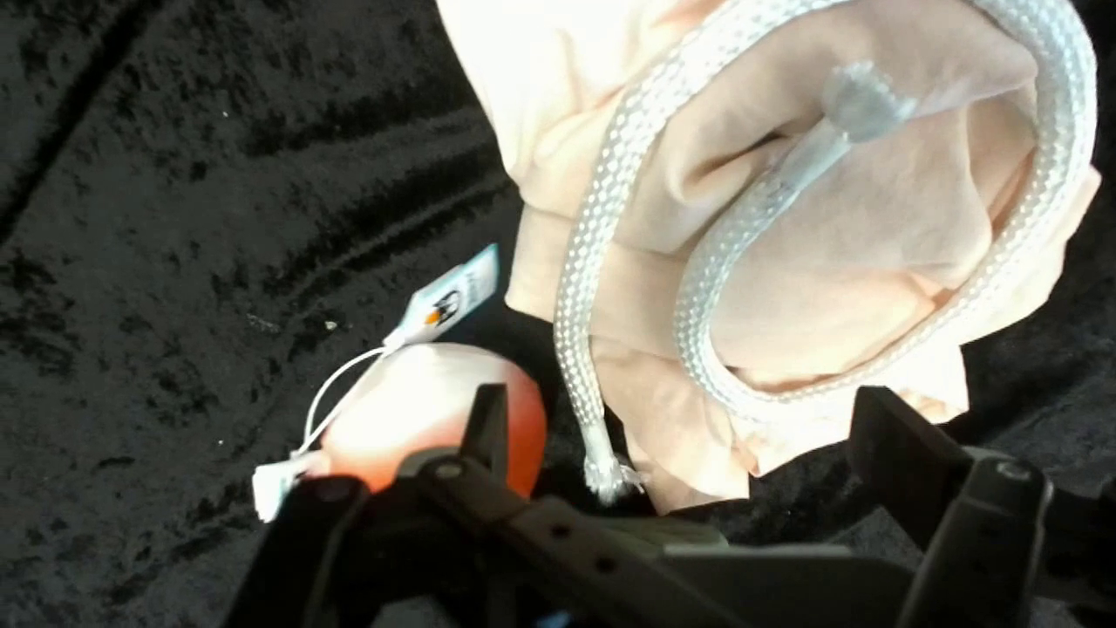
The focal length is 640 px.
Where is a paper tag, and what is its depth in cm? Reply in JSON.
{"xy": [459, 290], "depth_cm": 27.1}
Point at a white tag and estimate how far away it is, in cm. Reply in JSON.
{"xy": [276, 476], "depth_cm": 23.0}
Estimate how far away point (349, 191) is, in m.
0.261
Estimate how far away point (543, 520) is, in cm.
9.3
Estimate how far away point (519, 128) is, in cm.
21.7
